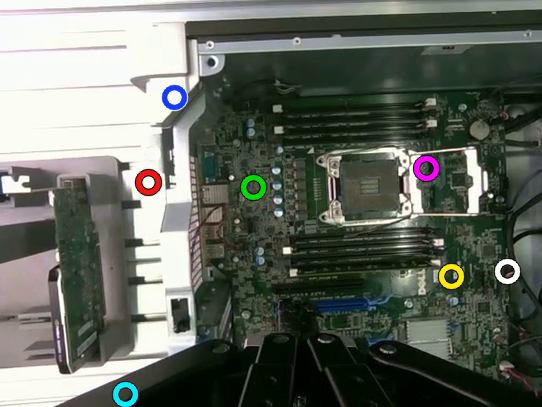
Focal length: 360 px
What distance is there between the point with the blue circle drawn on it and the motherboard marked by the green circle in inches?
6.3 inches

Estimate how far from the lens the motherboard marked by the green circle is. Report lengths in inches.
14.1 inches

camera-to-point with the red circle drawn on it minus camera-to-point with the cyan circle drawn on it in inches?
11.8 inches

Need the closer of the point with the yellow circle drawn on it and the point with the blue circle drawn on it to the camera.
The point with the blue circle drawn on it

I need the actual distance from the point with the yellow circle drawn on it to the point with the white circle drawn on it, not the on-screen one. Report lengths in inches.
2.3 inches

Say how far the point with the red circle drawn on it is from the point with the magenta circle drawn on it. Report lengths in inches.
11.1 inches

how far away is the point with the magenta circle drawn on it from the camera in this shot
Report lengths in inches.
14.0 inches

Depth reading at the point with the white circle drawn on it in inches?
14.3 inches

